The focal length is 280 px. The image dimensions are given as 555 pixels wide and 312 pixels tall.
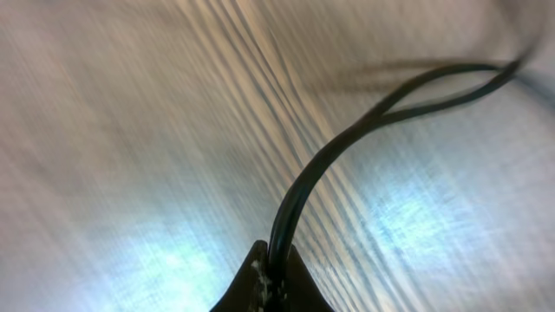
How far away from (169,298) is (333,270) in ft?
0.334

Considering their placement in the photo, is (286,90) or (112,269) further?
(112,269)

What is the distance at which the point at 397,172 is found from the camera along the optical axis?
0.151 m

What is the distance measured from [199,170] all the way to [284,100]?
0.064 meters

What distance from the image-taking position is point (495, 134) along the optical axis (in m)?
0.143

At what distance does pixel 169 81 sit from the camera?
0.163m

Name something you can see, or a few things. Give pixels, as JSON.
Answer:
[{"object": "doubled cord", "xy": [364, 130]}]

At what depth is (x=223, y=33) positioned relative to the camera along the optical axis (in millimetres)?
158

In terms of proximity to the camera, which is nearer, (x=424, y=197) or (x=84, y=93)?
(x=424, y=197)

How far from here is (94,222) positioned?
0.175 m

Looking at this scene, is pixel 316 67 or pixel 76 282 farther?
pixel 76 282

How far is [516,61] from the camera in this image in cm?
14.0

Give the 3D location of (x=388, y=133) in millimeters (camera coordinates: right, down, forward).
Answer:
(59, -13, 150)

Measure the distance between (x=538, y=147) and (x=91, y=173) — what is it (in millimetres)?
250

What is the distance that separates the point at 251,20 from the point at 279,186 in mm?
94

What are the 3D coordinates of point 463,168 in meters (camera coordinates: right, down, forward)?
(0.097, 0.006, 0.146)

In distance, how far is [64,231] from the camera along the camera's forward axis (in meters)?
0.178

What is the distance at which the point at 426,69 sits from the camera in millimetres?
145
